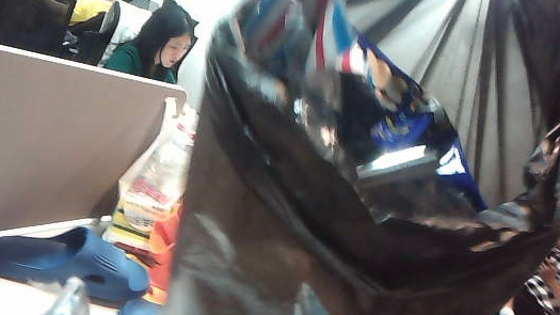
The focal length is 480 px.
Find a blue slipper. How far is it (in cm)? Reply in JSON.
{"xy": [115, 279], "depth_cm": 82.5}
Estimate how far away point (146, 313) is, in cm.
81.2
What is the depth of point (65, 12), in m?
3.367
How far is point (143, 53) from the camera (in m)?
2.155
